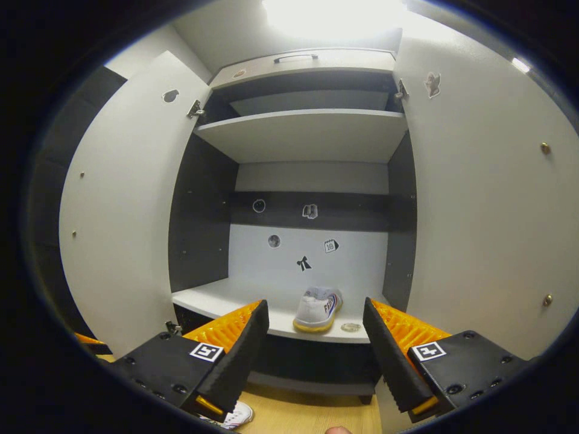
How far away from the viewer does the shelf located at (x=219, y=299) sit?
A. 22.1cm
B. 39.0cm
B
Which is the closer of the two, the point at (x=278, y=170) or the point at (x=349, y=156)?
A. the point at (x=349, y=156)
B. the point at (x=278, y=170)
A
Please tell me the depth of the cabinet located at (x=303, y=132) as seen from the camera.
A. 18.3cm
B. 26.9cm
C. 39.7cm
C
